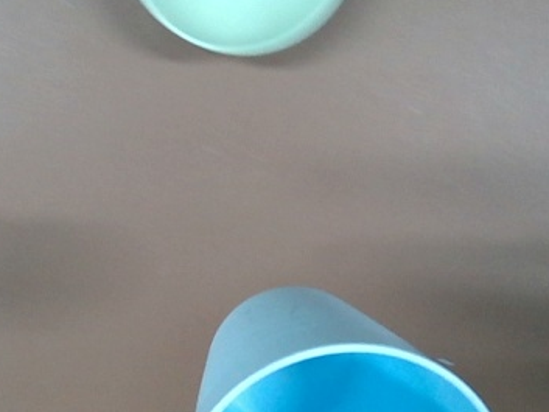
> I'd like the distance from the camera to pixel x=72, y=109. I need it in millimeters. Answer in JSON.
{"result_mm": 408}
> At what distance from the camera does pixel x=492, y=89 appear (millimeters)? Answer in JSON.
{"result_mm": 436}
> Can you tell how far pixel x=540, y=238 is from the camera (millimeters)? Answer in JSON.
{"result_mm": 458}
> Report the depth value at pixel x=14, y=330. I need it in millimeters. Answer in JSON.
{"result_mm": 429}
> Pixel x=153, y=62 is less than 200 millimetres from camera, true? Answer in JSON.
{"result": false}
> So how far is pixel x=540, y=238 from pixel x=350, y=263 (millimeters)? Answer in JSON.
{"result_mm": 142}
